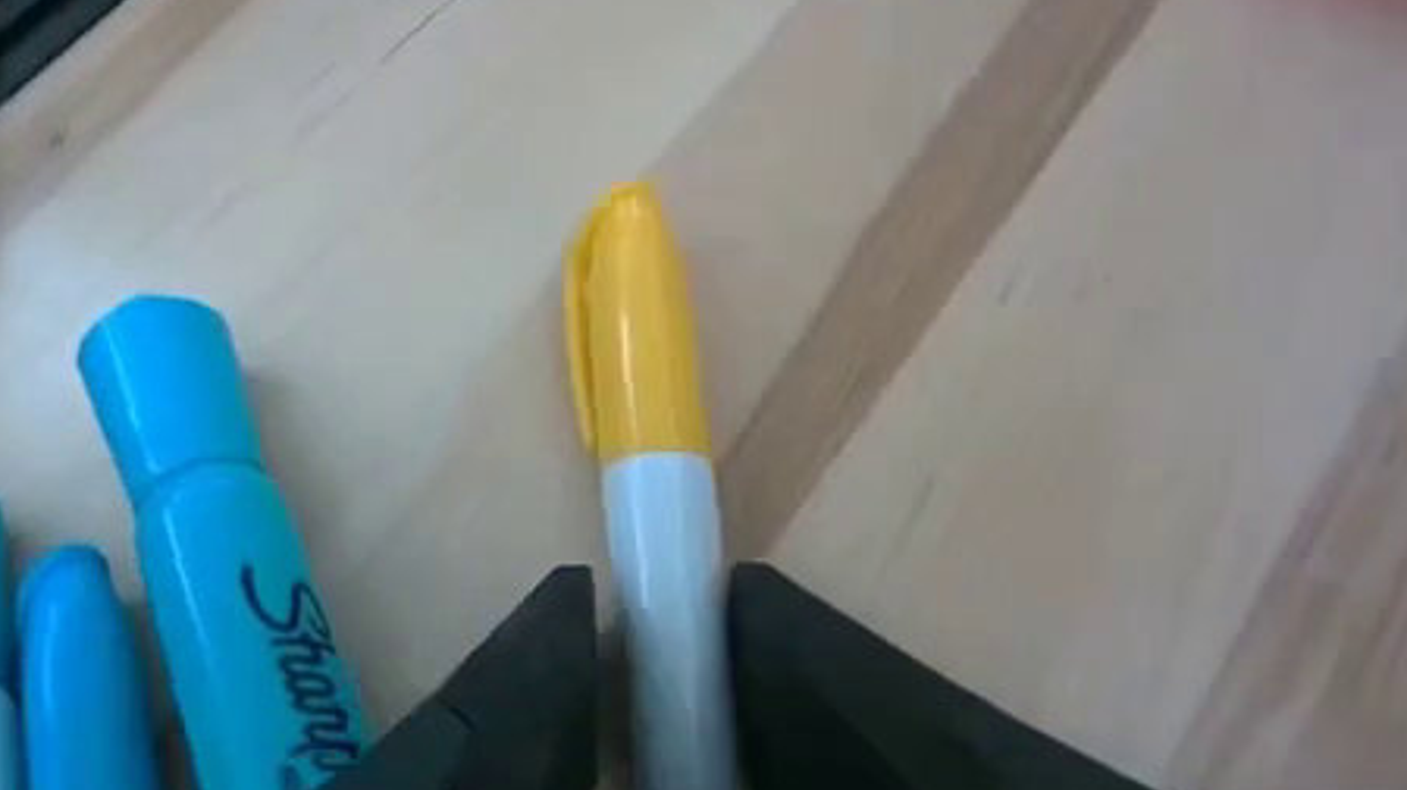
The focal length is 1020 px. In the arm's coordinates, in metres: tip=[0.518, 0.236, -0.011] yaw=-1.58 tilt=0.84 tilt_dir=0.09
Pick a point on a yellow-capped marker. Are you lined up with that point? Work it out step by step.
Yellow-capped marker: at (640, 452)
Where the gripper would land if it went straight down: (666, 601)
Offset right in the image ≈ -0.002 m
Offset up in the image ≈ 0.009 m
Image right, in the arm's axes = (cos(yaw), sin(yaw)) = (cos(-1.58), sin(-1.58)) = (-0.009, -1.000)
Image up, in the arm's axes = (-sin(yaw), cos(yaw)) = (1.000, -0.009)
Move = offset right × image right + offset up × image up = -0.002 × (-0.009, -1.000) + 0.009 × (1.000, -0.009) = (0.009, 0.002) m
New position = tip + move = (0.518, 0.236) + (0.009, 0.002) = (0.527, 0.238) m
Distance to move = √(0.009² + 0.002²) = 0.009 m
Lined up (within 0.02 m)? 0.009 < 0.02, so yes
